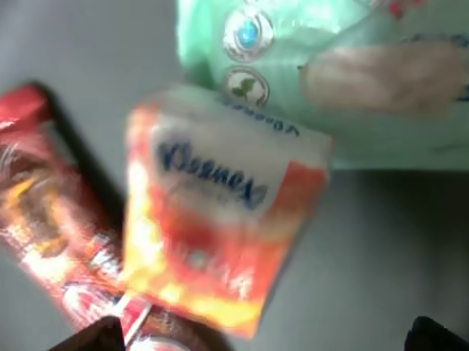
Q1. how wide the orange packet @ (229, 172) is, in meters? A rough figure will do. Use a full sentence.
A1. In reality, the orange packet @ (229, 172) is 0.05 meters wide.

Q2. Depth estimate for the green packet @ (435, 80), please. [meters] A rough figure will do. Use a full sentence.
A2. Along the camera's viewing axis, the green packet @ (435, 80) is 0.10 meters out.

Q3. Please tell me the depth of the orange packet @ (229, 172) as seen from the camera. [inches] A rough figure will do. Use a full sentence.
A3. Seen from the camera, the orange packet @ (229, 172) lies at a depth of 4 inches.

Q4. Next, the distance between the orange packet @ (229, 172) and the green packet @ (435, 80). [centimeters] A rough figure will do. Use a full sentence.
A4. The distance from the orange packet @ (229, 172) to the green packet @ (435, 80) is 6 centimeters.

